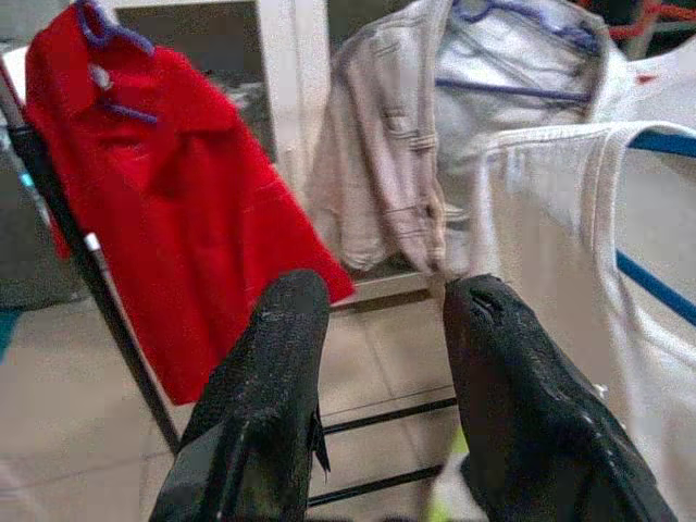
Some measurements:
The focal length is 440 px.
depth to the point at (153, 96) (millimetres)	387
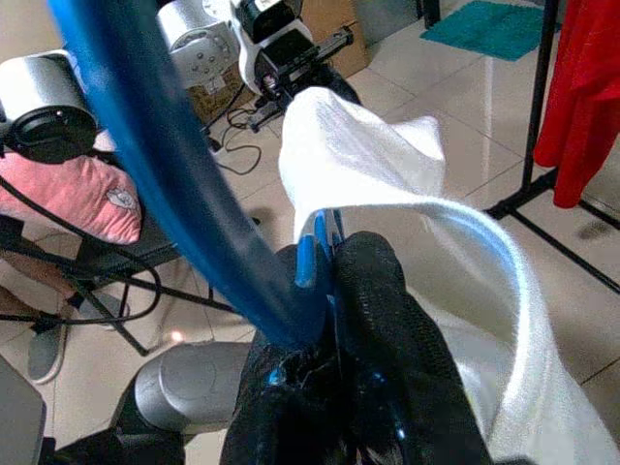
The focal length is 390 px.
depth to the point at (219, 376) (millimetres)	376
